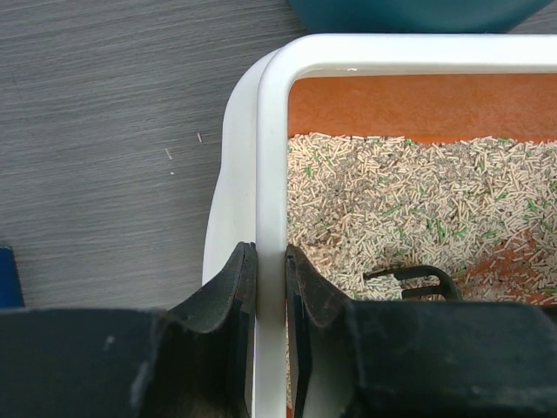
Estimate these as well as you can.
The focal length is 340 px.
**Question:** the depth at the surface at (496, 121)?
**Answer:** 248 millimetres

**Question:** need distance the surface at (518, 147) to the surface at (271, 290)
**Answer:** 276 millimetres

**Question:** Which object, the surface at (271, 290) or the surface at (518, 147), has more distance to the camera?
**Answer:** The surface at (518, 147)

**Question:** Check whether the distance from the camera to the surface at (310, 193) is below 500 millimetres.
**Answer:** Yes

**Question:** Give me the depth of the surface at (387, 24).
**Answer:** 197 millimetres

